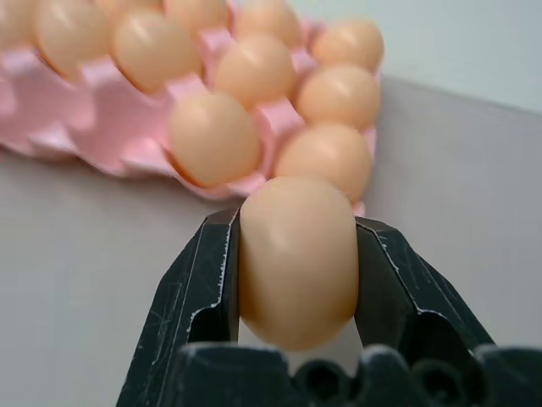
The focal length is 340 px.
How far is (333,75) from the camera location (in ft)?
0.564

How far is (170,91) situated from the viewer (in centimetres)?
17.1

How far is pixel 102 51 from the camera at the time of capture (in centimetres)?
18.3

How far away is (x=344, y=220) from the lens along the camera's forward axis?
8.4 centimetres

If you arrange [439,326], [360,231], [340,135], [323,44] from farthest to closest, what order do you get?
[323,44], [340,135], [360,231], [439,326]

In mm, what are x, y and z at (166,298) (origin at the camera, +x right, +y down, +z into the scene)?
(-19, 18, 63)

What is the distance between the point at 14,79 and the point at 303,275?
0.191m

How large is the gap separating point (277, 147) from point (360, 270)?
3.64 inches

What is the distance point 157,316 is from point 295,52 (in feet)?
0.559

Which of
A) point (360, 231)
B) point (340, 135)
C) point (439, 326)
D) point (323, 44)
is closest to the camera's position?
point (439, 326)

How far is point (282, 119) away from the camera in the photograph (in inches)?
6.52

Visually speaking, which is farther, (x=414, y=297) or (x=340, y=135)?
(x=340, y=135)

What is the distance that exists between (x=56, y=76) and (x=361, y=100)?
16.5 centimetres

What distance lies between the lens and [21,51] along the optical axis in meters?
0.184

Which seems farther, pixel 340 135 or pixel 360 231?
pixel 340 135

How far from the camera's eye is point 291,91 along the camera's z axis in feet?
0.593

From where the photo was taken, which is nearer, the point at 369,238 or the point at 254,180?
the point at 369,238

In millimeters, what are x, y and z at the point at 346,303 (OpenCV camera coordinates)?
(20, 25, 81)

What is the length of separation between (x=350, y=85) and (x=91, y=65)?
0.137m

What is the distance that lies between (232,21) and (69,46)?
0.313 ft

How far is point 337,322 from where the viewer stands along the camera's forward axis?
3.23 inches

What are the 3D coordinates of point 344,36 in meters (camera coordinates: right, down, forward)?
(0.045, -0.096, 0.194)

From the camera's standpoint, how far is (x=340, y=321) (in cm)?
8.3
